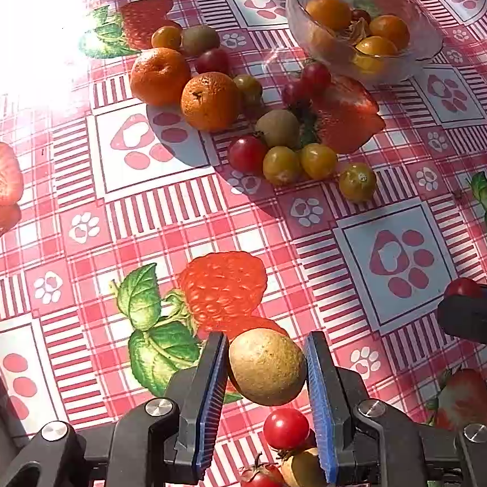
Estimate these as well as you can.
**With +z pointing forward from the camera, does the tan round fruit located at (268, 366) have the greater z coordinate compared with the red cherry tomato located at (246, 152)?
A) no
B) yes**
A

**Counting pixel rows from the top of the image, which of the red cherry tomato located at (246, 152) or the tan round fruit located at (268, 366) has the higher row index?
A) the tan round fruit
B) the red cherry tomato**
A

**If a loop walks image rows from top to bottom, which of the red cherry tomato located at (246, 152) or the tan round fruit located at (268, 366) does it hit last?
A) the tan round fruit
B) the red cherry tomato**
A

